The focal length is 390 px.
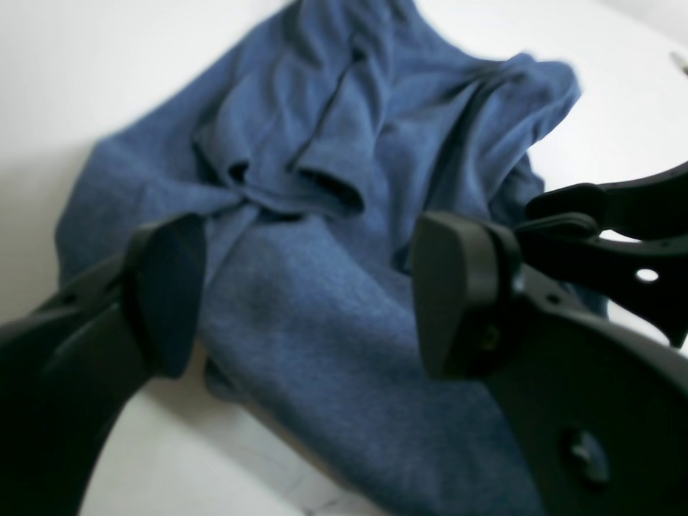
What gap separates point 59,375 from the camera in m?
0.060

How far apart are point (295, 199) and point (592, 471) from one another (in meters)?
0.194

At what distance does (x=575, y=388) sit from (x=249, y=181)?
190mm

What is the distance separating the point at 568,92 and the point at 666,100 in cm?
28.1

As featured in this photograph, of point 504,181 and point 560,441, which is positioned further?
point 504,181

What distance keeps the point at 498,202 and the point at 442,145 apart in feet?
0.197

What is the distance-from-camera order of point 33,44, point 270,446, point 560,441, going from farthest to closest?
point 33,44 > point 270,446 > point 560,441

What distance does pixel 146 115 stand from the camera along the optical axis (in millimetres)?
237

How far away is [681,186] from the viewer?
0.230m

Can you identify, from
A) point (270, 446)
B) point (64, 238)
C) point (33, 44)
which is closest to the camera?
point (64, 238)

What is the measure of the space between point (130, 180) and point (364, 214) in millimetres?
138

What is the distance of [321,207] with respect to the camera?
23.6 cm

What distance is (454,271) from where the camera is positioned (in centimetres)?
8.4

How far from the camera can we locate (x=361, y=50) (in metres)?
0.305

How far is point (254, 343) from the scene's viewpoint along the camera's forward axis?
0.166m

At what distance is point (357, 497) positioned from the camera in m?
0.191

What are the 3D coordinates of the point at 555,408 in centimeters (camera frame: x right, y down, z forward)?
(3.8, 2.7, 7.2)

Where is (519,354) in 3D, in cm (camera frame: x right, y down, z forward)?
(3.5, 1.9, 8.0)

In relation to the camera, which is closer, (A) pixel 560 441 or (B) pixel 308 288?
(A) pixel 560 441

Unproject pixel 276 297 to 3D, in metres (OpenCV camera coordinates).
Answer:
(-0.031, 0.018, 0.176)

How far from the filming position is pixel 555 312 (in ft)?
0.238

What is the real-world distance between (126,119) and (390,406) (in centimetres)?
22.7

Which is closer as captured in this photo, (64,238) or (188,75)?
(64,238)
